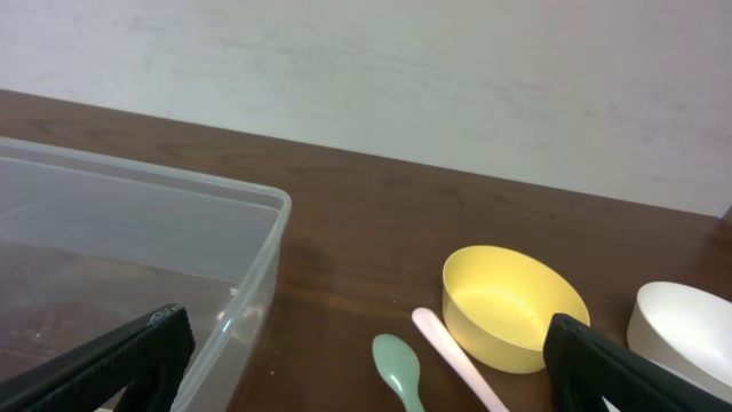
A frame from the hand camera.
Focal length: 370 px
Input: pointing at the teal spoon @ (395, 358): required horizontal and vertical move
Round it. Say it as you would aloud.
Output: two centimetres right / fifteen centimetres down
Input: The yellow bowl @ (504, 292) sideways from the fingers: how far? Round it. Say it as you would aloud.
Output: fourteen centimetres right
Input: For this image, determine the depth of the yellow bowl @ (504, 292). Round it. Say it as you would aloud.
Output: thirty-six centimetres
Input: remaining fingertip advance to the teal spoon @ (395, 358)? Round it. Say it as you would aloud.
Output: fourteen centimetres
